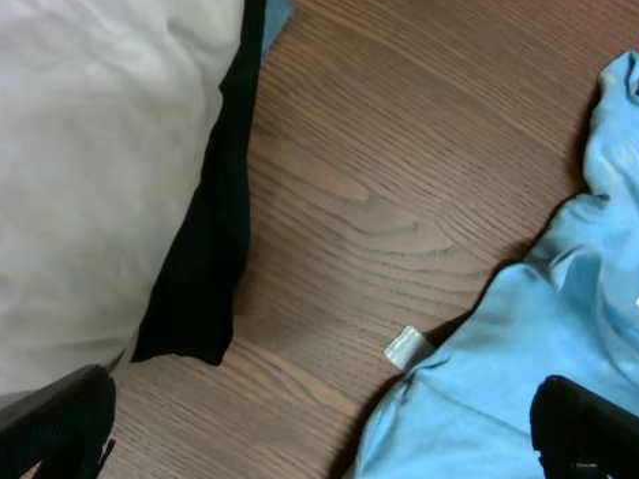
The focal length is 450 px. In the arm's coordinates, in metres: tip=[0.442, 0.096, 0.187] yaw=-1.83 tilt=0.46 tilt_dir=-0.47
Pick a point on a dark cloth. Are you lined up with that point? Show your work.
Dark cloth: at (186, 329)
Going straight down, the gripper lands at: (293, 285)
Error right in the picture: about -0.056 m
Error up in the picture: about -0.016 m
Picture right, in the arm's axes = (cos(yaw), sin(yaw)) = (cos(-1.83), sin(-1.83)) = (-0.256, -0.967)
Picture up, in the arm's axes = (-sin(yaw), cos(yaw)) = (0.967, -0.256)
Move = error right * picture right + error up * picture up = -0.056 * (-0.256, -0.967) + (-0.016) * (0.967, -0.256) = (-0.001, 0.058) m
New position = tip + move = (0.442, 0.096) + (-0.001, 0.058) = (0.441, 0.154) m
Distance to move = sqrt((-0.001)^2 + 0.058^2) = 0.058 m
Lined up (within 0.02 m)? 0.058 >= 0.02, so no
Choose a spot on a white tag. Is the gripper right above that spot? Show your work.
White tag: at (411, 348)
Going straight down, the gripper lands at: (293, 285)
Error right in the picture: about 0.078 m
Error up in the picture: about -0.042 m
Picture right, in the arm's axes = (cos(yaw), sin(yaw)) = (cos(-1.83), sin(-1.83)) = (-0.256, -0.967)
Picture up, in the arm's axes = (-sin(yaw), cos(yaw)) = (0.967, -0.256)
Move = error right * picture right + error up * picture up = 0.078 * (-0.256, -0.967) + (-0.042) * (0.967, -0.256) = (-0.061, -0.065) m
New position = tip + move = (0.442, 0.096) + (-0.061, -0.065) = (0.381, 0.031) m
Distance to move = sqrt((-0.061)^2 + (-0.065)^2) = 0.089 m
Lined up (within 0.02 m)? 0.089 >= 0.02, so no
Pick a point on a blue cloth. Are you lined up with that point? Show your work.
Blue cloth: at (623, 310)
Going straight down, the gripper lands at: (293, 285)
Error right in the picture: about 0.228 m
Error up in the picture: about -0.017 m
Picture right, in the arm's axes = (cos(yaw), sin(yaw)) = (cos(-1.83), sin(-1.83)) = (-0.256, -0.967)
Picture up, in the arm's axes = (-sin(yaw), cos(yaw)) = (0.967, -0.256)
Move = error right * picture right + error up * picture up = 0.228 * (-0.256, -0.967) + (-0.017) * (0.967, -0.256) = (-0.075, -0.216) m
New position = tip + move = (0.442, 0.096) + (-0.075, -0.216) = (0.367, -0.120) m
Distance to move = sqrt((-0.075)^2 + (-0.216)^2) = 0.229 m
Lined up (within 0.02 m)? 0.229 >= 0.02, so no
